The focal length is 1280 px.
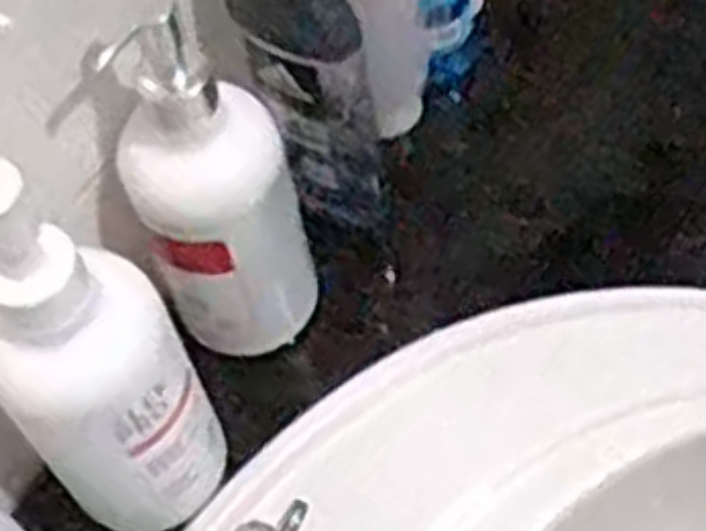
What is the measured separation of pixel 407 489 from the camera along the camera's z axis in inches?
22.38

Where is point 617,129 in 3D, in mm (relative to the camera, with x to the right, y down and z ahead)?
(148, -76, 711)

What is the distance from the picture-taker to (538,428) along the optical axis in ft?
1.93

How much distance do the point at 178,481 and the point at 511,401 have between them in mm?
158

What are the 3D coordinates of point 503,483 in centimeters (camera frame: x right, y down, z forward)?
(6.9, 10.0, 57.9)

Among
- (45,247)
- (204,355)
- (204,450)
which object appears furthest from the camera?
(204,355)

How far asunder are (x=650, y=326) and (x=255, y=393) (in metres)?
0.20

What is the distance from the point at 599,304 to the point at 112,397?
0.802ft

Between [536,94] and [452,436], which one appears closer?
[452,436]

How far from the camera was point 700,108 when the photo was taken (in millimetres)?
707

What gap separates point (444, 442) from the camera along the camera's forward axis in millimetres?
581

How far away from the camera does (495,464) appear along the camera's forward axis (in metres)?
0.58

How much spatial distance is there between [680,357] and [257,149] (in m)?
0.22

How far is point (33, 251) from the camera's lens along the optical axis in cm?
45.0

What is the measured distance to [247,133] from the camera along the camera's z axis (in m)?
0.54

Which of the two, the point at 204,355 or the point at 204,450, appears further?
the point at 204,355

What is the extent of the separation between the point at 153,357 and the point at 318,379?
176 mm

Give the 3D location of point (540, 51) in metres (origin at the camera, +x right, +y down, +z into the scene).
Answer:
(0.107, -0.121, 0.730)

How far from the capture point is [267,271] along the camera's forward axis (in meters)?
0.59

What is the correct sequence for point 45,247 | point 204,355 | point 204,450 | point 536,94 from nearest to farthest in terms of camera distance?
point 45,247 < point 204,450 < point 204,355 < point 536,94

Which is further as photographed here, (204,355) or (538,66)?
(538,66)

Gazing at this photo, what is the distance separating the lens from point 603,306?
611mm
